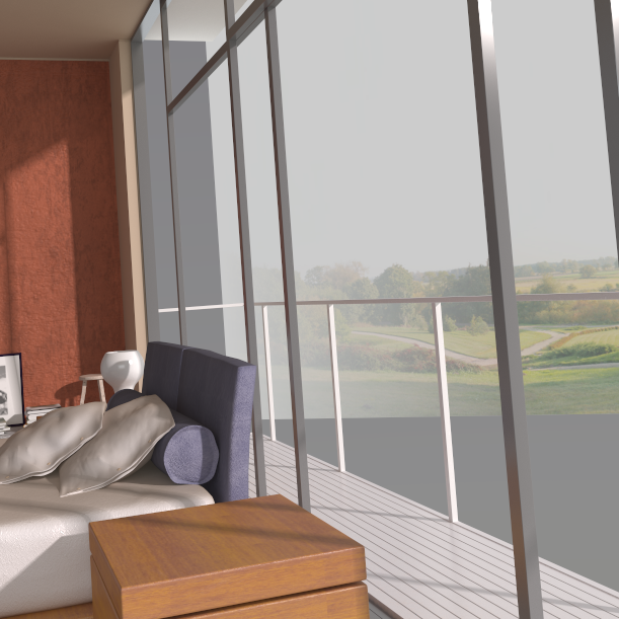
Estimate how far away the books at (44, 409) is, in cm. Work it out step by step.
Endpoints: (25, 412), (61, 407)
Actual size ~ 27.3 cm
Apparent size = sqrt((61 - 25)**2 + (412 - 407)**2) = 36 px
Focal length ~ 900 px
Depth = focal length * actual size / apparent size = 900 * 27.3 / 36 = 682.5 cm
